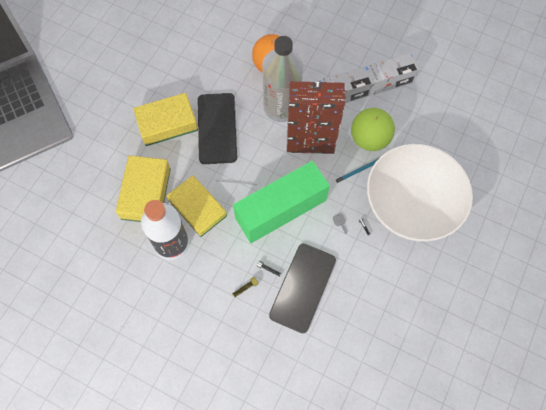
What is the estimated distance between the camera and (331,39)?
1191 millimetres

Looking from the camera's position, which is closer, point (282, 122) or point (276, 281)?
point (276, 281)

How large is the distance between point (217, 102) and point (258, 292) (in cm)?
37.4

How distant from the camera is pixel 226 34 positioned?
1194 millimetres

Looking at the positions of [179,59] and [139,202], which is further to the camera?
[179,59]

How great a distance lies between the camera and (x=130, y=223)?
104.6cm

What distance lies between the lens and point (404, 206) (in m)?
1.055

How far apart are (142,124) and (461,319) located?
25.78 inches

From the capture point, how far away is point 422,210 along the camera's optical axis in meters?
1.052

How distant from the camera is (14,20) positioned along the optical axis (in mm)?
1099

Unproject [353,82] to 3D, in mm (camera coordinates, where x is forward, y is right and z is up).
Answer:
(1099, 150, 228)

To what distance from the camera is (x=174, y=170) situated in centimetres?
108.3

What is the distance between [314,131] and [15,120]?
56.2cm

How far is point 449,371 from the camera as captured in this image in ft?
3.132

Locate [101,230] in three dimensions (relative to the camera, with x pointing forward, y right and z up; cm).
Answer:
(104.1, -30.3, -4.4)

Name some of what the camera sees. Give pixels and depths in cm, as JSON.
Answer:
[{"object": "sponge", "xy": [142, 185], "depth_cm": 103.1}]

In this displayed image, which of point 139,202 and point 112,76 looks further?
point 112,76

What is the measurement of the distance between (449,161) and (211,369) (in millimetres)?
539
